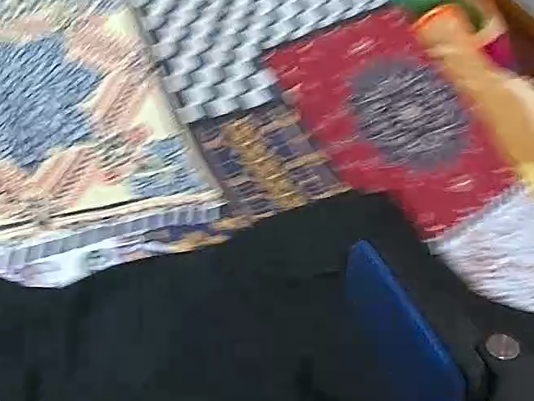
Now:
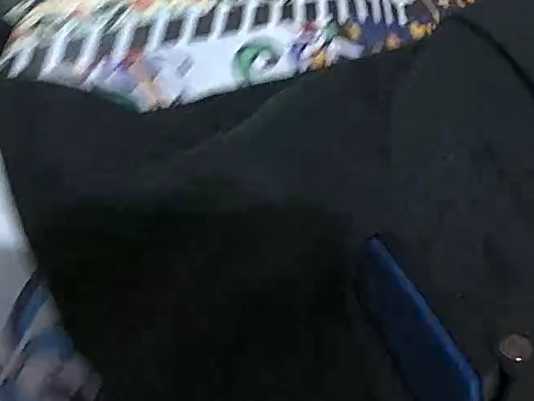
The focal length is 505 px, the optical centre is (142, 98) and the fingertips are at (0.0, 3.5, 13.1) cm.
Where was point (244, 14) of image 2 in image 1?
[91, 235]
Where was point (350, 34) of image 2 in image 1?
[163, 236]
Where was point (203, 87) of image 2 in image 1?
[66, 278]
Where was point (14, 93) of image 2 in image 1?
out of view
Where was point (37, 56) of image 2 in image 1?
out of view
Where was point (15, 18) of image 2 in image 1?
out of view
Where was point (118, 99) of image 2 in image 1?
[23, 285]
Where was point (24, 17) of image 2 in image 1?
out of view
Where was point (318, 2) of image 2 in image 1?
[142, 219]
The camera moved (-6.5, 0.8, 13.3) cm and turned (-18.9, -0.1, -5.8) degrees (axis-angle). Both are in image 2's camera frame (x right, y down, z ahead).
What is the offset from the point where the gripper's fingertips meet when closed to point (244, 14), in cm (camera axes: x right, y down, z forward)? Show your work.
In image 1: (91, 235)
Lens distortion: small
Without the rotation = (91, 235) rotated by (18.9, 0.1, 5.8) degrees = (89, 60)
Disparity in x = 89 - 244 = -155 px
Pixels from centre = 89 - 142 = -53 px
Depth = (focal length * move right - pixels from centre * move ahead) / disparity = (505 * (-6.5) - (-53) * 13.3) / (-155) = (-3282.5 - (-704.9)) / (-155) = -2577.6 / (-155) = 16.6 cm
Right of the camera = (x - centre x) * depth / focal length = (244 - 142) * 16.6 / 505 = 3.4 cm
Down from the camera = (y - centre y) * depth / focal length = (14 - 98) * 16.6 / 505 = -2.8 cm
From the fingertips = (right, down, depth) - fingertips = (3.4, -2.8, 16.6) - (0.0, 3.5, 13.1) = (3.4, -6.3, 3.5) cm
If I closed now, would that point be between the fingertips? no
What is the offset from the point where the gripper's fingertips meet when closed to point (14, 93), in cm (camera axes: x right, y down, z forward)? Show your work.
In image 1: out of view, so can't triangulate
Depth: about 13.9 cm
Right of the camera = (x - centre x) * depth / focal length = (14 - 142) * 13.9 / 505 = -3.5 cm
Down from the camera = (y - centre y) * depth / focal length = (93 - 98) * 13.9 / 505 = -0.1 cm
From the fingertips = (right, down, depth) - fingertips = (-3.5, -0.1, 13.9) - (0.0, 3.5, 13.1) = (-3.5, -3.6, 0.8) cm
If I closed now, would that point be between the fingertips? no
